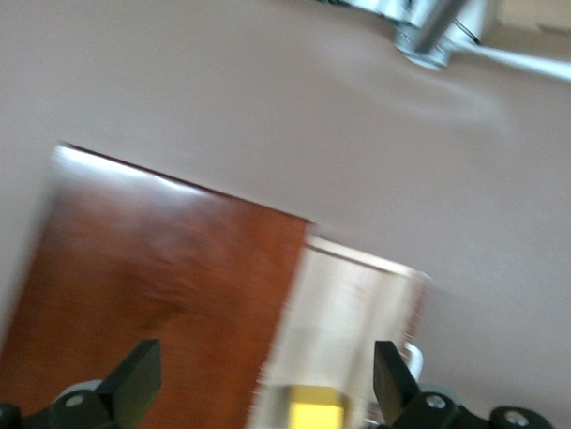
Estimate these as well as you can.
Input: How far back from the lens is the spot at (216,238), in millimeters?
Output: Approx. 346 mm
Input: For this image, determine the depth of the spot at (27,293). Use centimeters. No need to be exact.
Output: Approx. 35 cm
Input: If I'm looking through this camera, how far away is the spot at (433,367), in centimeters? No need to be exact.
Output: Approx. 54 cm
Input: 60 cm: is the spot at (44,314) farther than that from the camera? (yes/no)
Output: No
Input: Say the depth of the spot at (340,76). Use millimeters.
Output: Approx. 569 mm
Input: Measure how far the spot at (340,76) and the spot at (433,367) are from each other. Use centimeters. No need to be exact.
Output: Approx. 47 cm
